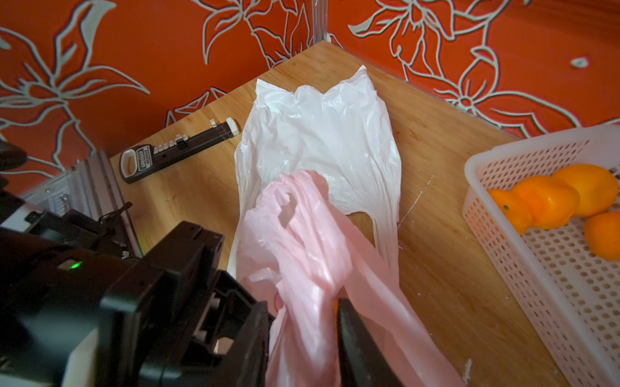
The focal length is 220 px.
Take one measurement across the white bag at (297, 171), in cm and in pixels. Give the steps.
Physical size ≈ 30.8 cm
Edge pixels: (236, 170), (400, 174)
Size in pixels = √((400 - 236)² + (174 - 170)²) = 164 px
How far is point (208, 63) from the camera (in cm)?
60.0
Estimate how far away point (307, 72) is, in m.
0.653
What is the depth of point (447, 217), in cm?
38.1
